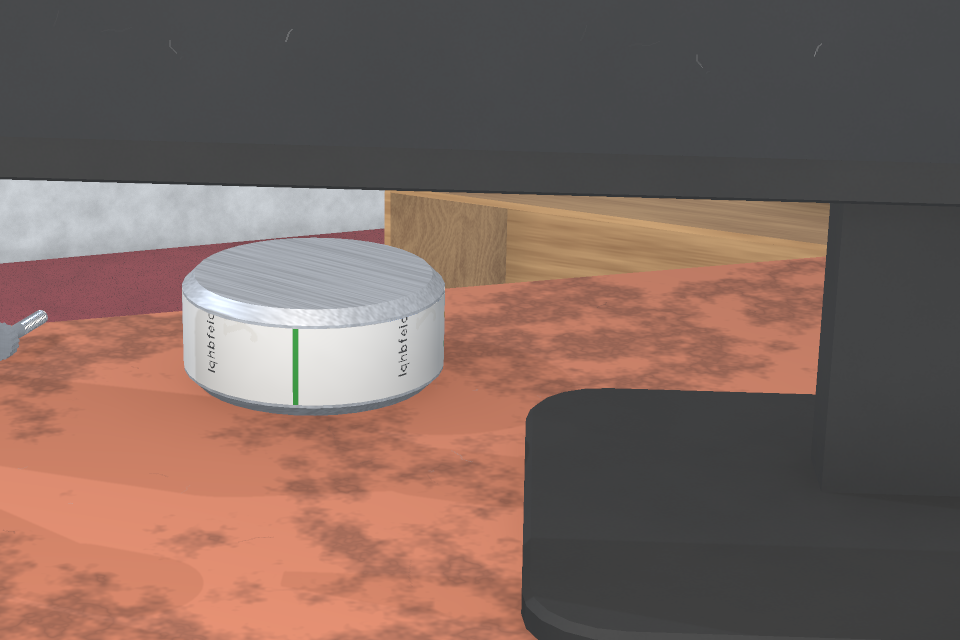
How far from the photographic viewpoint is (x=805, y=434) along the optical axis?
639 millimetres

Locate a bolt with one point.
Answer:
[17, 332]

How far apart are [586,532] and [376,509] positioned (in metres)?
0.068

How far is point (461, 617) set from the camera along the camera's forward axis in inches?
21.35

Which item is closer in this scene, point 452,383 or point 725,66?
point 725,66

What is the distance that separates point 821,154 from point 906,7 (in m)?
0.043

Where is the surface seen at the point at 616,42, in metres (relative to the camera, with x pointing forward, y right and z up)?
(0.549, 0.035, 0.071)

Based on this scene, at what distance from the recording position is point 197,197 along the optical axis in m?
3.966

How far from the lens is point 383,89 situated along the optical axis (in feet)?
1.819

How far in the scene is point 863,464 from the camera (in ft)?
1.951

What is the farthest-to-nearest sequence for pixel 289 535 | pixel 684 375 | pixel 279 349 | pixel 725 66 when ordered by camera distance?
pixel 684 375, pixel 279 349, pixel 289 535, pixel 725 66

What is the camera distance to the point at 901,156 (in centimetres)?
55.6

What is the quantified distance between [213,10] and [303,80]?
1.14 inches

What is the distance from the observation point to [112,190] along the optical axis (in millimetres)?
3901

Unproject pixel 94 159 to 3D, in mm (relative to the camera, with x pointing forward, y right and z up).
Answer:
(563, -101, 42)

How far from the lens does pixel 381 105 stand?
0.556 meters

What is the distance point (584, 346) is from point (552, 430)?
0.105m

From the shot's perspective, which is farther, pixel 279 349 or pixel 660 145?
pixel 279 349
